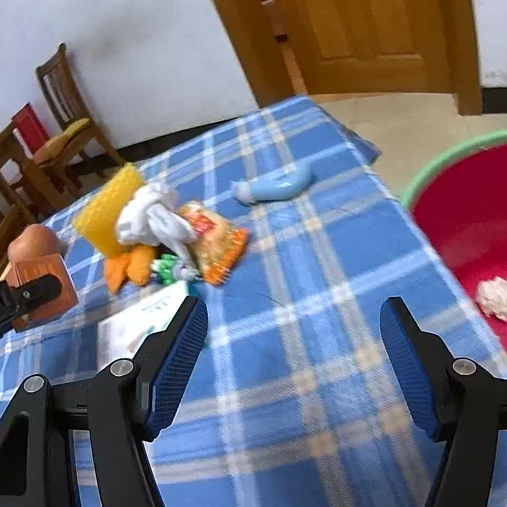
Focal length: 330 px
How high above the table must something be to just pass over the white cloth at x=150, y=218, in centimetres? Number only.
6.3

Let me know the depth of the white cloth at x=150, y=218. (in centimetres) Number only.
23.2

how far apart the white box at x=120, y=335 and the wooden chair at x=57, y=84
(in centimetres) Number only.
197.2

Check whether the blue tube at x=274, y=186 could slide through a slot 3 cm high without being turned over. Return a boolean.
true

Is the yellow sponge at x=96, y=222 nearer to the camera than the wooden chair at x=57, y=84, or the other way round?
yellow sponge

